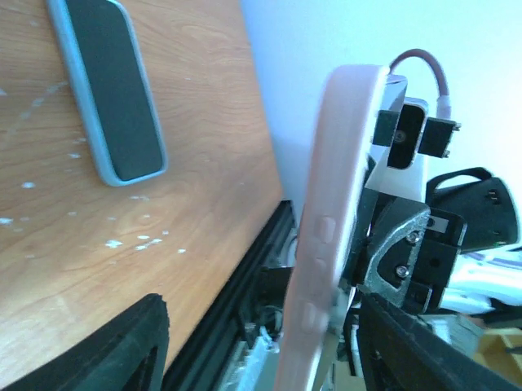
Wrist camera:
Question: Fingertips: closer than 5 inches to the phone at (95, 32)?
[A] No
[B] Yes
Answer: [A]

